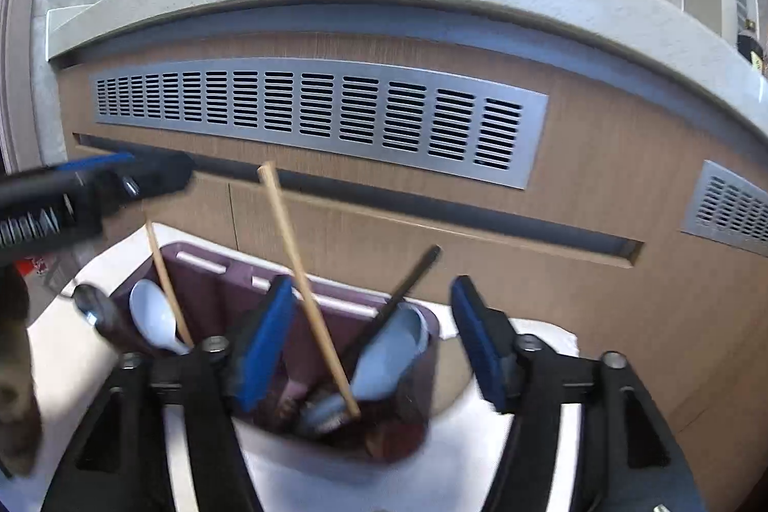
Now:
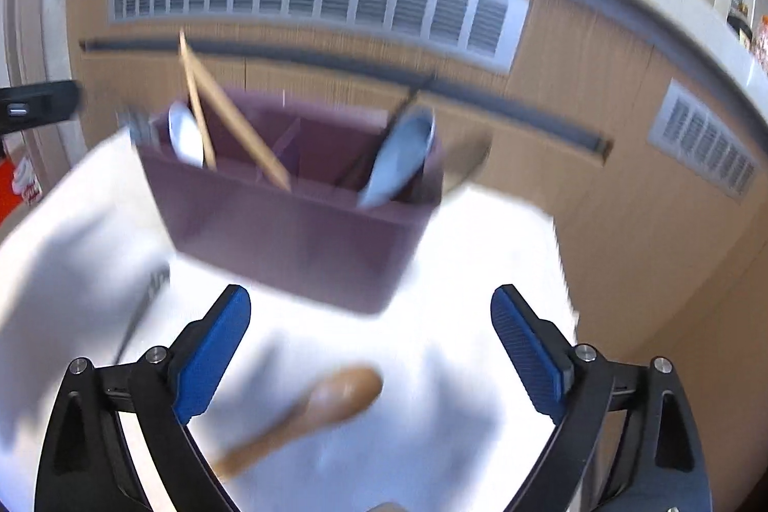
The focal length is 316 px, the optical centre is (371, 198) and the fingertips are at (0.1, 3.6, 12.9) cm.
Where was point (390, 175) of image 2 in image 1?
[377, 378]
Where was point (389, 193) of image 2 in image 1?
[376, 400]
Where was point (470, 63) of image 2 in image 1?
[479, 178]
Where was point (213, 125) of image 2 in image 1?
[183, 296]
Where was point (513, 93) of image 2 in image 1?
[531, 207]
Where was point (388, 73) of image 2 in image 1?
[384, 198]
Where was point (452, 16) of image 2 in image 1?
[455, 125]
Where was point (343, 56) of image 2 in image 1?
[331, 178]
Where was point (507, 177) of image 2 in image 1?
[523, 298]
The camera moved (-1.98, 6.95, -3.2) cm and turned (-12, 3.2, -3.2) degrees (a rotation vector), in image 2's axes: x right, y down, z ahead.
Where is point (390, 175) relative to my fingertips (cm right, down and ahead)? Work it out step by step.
Same point in image 1: (377, 378)
Lens distortion: too large to triangulate
Depth by eye ≈ 18.3 cm
Right of the camera = (x - centre x) * depth / focal length = (390 - 371) * 18.3 / 316 = 1.1 cm
Down from the camera = (y - centre y) * depth / focal length = (175 - 198) * 18.3 / 316 = -1.3 cm
Offset = (right, down, depth) - fingertips = (1.1, -1.3, 18.3) - (0.1, 3.6, 12.9) = (1.0, -4.9, 5.4) cm
Between the fingers? no
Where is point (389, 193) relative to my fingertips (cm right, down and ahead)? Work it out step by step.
Same point in image 1: (376, 400)
Lens distortion: too large to triangulate
Depth by eye ≈ 18.2 cm
Right of the camera = (x - centre x) * depth / focal length = (389 - 371) * 18.2 / 316 = 1.0 cm
Down from the camera = (y - centre y) * depth / focal length = (193 - 198) * 18.2 / 316 = -0.3 cm
Offset = (right, down, depth) - fingertips = (1.0, -0.3, 18.2) - (0.1, 3.6, 12.9) = (0.9, -3.9, 5.3) cm
Between the fingers? no
